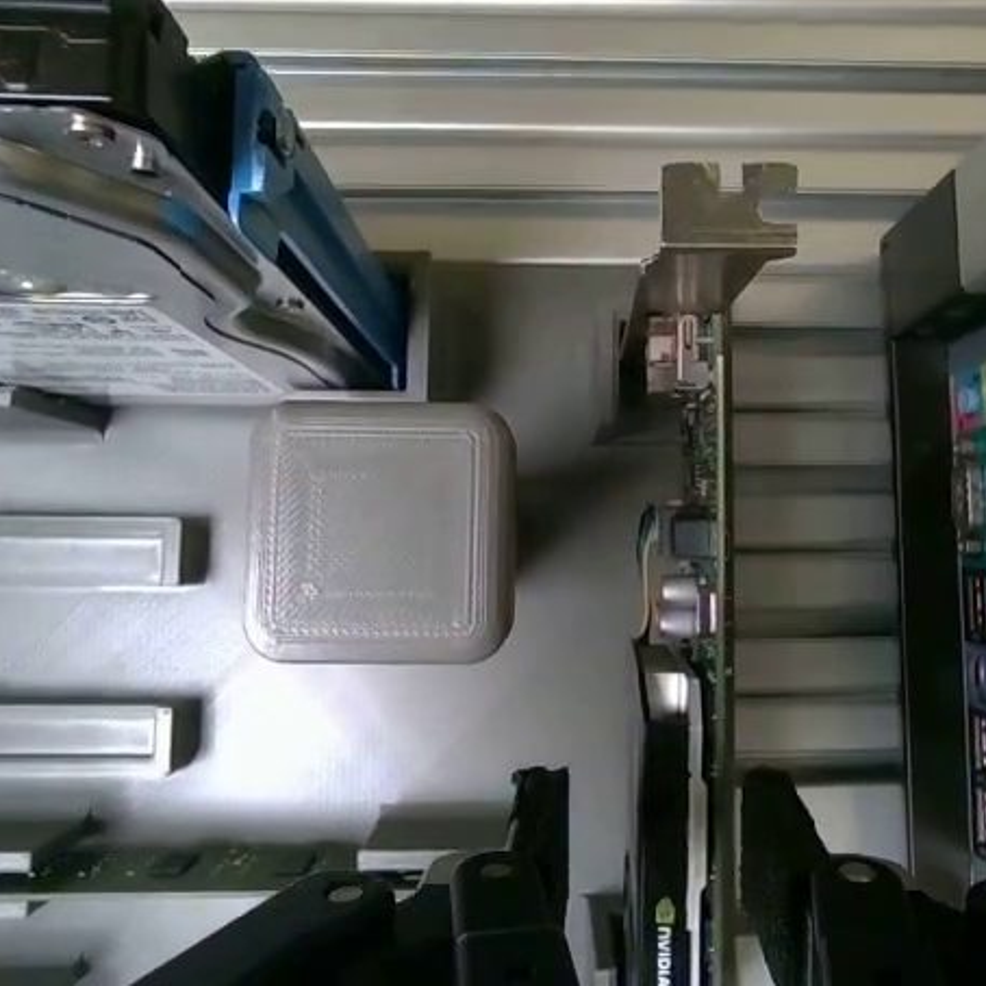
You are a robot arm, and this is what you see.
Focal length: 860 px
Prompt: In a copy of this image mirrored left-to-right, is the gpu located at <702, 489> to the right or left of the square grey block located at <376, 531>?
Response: left

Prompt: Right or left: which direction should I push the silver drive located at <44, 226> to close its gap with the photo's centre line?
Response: right

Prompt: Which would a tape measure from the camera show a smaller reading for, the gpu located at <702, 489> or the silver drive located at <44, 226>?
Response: the silver drive

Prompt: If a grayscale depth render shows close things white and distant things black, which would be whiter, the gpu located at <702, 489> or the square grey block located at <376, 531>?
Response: the square grey block

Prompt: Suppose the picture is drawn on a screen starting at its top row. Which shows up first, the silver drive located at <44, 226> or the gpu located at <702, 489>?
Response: the silver drive

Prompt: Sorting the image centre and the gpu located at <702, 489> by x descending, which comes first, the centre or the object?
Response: the object

